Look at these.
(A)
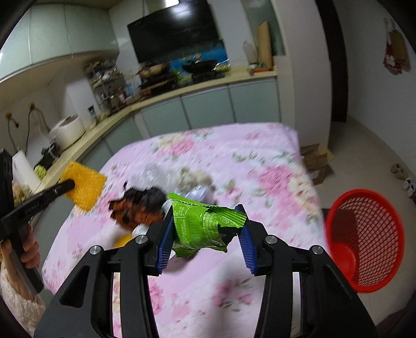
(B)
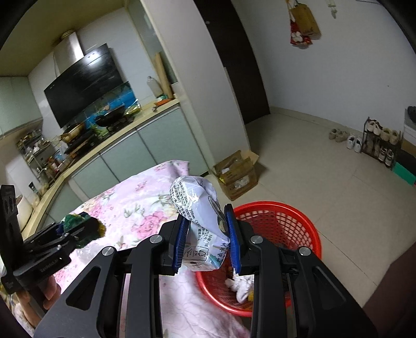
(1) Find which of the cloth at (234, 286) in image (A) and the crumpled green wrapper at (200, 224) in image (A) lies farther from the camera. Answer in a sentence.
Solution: The farther one is the cloth.
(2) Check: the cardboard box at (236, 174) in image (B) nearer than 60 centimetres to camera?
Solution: no
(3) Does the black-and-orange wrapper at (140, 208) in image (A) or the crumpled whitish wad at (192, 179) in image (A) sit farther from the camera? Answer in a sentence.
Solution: It would be the crumpled whitish wad.
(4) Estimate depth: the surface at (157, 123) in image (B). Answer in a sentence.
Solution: The surface at (157, 123) in image (B) sits about 114.6 centimetres away.
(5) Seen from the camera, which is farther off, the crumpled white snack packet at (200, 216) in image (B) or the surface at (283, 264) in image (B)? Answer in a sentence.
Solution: The farther one is the crumpled white snack packet at (200, 216) in image (B).
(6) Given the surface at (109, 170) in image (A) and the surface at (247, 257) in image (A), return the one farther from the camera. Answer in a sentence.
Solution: The surface at (109, 170) in image (A), it's more distant.
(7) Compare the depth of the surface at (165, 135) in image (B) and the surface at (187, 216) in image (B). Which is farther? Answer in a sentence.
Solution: The surface at (165, 135) in image (B) lies farther out.
